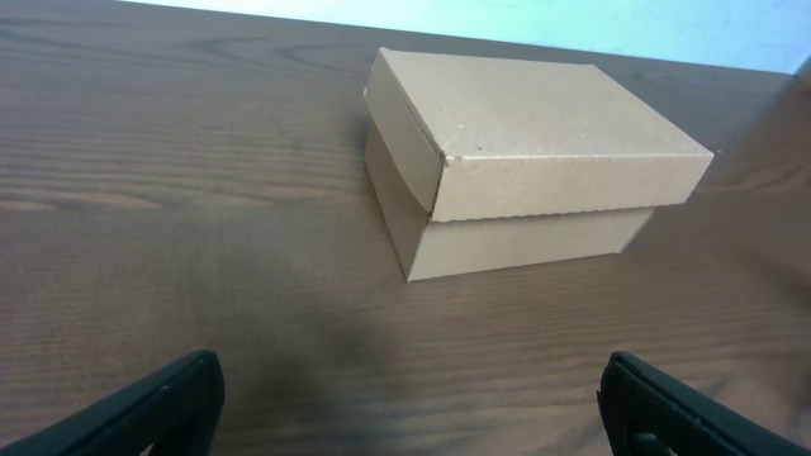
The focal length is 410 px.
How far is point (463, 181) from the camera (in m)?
0.21
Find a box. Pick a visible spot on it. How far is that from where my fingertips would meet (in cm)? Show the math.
Where the fingertips would meet: pixel (403, 373), depth ≈ 9.5 cm
Box: pixel (527, 164), depth ≈ 22.0 cm
Ahead = object depth − fingertip depth = 22.0 − 9.5 = 12.5 cm
Right of the fingertips ≈ 6.5 cm
Down from the fingertips ≈ -6.8 cm
Total distance = √(ahead² + right² + down²) = √(12.5² + 6.5² + (-6.8)²) = 15.6 cm
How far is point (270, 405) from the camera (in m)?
0.21
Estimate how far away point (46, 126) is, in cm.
31.6
